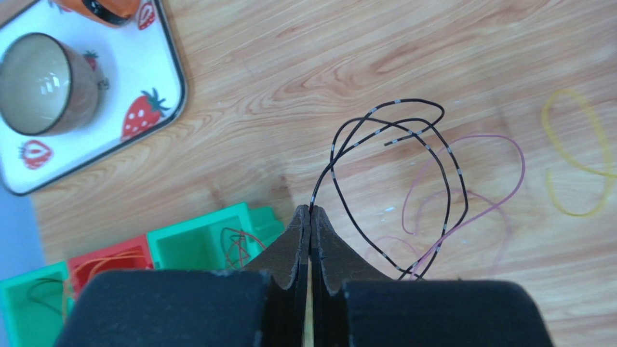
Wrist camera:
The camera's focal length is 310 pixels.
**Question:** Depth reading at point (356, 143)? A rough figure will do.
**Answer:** 341 mm.

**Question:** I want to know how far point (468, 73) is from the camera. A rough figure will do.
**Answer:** 311 mm.

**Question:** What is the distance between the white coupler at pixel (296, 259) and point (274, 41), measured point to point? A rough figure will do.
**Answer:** White coupler not found.

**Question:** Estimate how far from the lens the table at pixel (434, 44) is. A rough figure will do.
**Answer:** 319 mm.

